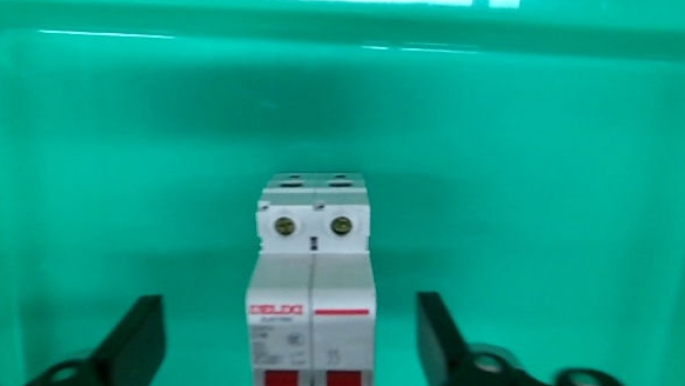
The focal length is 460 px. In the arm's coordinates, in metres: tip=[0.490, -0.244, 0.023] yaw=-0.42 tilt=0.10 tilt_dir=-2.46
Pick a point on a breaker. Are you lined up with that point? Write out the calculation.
Breaker: at (311, 313)
Going straight down, the gripper lands at: (289, 304)
Gap right in the image ≈ 0.011 m
Gap up in the image ≈ 0.020 m
Image right, in the arm's axes = (cos(yaw), sin(yaw)) = (cos(-0.42), sin(-0.42)) = (0.913, -0.408)
Image up, in the arm's axes = (-sin(yaw), cos(yaw)) = (0.408, 0.913)
Move = gap right × image right + gap up × image up = 0.011 × (0.913, -0.408) + 0.020 × (0.408, 0.913) = (0.018, 0.014) m
New position = tip + move = (0.490, -0.244) + (0.018, 0.014) = (0.508, -0.230) m
Distance to move = √(0.018² + 0.014²) = 0.023 m
Lined up (within 0.02 m)? 0.023 ≥ 0.02, so no
